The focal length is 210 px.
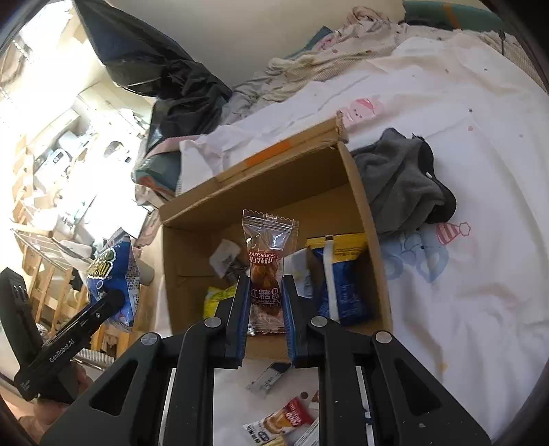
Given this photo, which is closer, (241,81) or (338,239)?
(338,239)

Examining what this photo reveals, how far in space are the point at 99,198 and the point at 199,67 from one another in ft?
7.29

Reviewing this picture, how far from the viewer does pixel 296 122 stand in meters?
0.54

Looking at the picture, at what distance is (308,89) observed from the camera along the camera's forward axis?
62.5cm

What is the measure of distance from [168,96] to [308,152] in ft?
2.97

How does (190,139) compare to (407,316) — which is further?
(190,139)

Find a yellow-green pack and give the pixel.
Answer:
(214, 298)

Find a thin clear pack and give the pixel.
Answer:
[266, 268]

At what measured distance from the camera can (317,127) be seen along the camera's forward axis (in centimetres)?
31.7

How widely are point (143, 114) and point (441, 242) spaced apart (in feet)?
12.24

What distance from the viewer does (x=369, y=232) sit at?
5.64 inches

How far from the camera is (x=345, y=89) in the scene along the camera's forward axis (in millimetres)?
494

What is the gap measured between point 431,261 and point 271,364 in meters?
0.24

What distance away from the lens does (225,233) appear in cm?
35.7

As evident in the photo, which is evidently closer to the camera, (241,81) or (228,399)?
(228,399)

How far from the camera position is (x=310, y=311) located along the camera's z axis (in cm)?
8.5

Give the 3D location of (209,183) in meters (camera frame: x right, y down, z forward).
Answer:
(-0.119, -0.094, 0.424)

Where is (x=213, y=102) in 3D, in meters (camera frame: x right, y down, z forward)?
(-0.216, -0.514, 0.739)

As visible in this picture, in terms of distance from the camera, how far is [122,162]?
2385 millimetres
